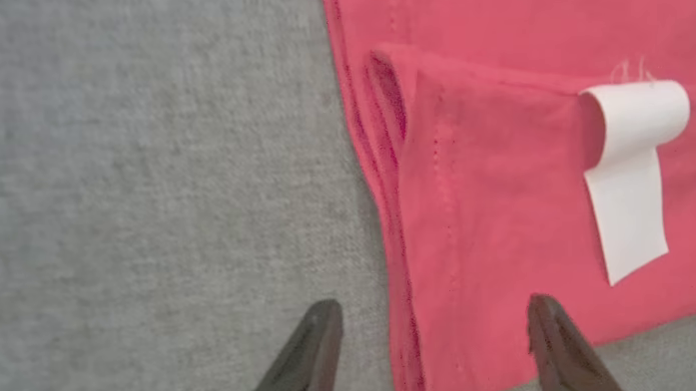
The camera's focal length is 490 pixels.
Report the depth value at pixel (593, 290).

roughly 130 millimetres

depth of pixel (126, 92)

roughly 103 millimetres

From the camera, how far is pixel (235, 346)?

roughly 107 millimetres

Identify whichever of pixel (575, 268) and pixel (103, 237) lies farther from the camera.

pixel (575, 268)

